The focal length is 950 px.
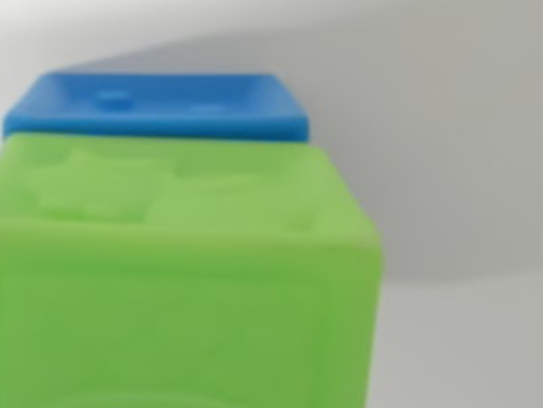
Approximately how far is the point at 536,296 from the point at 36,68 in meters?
0.127

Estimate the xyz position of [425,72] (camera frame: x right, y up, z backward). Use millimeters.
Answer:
(33, 29, -212)

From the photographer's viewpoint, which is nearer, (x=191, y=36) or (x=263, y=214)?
(x=263, y=214)

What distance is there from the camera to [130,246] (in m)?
0.113

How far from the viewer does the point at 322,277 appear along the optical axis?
0.115 metres

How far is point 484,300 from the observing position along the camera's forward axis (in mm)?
229

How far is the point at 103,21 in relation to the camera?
0.661 ft

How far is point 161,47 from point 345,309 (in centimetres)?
10.5

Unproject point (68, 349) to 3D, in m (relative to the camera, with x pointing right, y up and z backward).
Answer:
(-0.025, -0.018, -0.115)

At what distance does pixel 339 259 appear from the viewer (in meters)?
0.115

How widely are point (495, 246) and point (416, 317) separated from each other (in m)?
0.024

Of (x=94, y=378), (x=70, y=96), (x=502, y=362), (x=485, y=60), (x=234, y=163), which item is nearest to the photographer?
(x=94, y=378)

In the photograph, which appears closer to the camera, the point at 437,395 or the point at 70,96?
the point at 70,96

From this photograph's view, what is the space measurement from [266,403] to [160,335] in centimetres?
1.6

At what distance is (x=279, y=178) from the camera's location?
14.1 cm

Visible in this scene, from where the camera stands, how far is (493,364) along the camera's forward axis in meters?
0.234

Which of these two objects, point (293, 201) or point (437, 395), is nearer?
point (293, 201)

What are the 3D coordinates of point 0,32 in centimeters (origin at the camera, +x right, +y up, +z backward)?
(-5.8, 3.7, -20.0)

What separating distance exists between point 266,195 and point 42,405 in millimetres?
41

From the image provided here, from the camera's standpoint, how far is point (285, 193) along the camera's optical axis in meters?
0.133

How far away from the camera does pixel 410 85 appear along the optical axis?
0.698 feet

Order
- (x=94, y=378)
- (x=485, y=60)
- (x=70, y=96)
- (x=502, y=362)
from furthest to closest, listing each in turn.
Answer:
(x=502, y=362) → (x=485, y=60) → (x=70, y=96) → (x=94, y=378)
